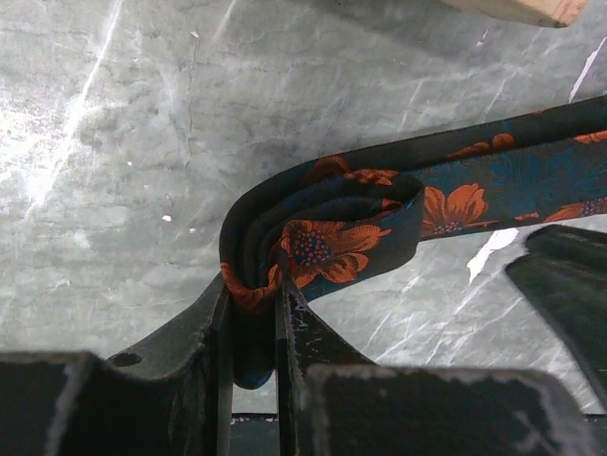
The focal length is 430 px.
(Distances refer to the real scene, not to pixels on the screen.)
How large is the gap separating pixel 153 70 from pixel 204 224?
6.1 cm

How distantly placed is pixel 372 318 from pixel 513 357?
10.4 centimetres

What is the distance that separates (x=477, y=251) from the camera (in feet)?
0.696

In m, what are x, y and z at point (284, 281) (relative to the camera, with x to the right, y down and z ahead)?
(-0.006, 0.016, 0.128)

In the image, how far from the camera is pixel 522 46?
16.4cm

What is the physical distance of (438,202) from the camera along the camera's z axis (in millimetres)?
178

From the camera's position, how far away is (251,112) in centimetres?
15.3

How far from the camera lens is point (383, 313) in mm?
220

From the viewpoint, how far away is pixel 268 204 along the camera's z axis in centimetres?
15.3

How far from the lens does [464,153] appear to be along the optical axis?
0.176m

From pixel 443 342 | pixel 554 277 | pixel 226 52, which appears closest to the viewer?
pixel 554 277

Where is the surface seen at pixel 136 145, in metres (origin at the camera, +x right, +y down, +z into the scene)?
(-0.059, -0.029, 0.149)

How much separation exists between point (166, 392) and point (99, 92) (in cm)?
12.2

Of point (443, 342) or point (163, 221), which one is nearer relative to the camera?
point (163, 221)

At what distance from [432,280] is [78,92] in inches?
6.79

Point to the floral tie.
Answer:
(453, 202)

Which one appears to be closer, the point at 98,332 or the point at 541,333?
the point at 98,332

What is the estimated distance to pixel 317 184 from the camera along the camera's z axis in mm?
155
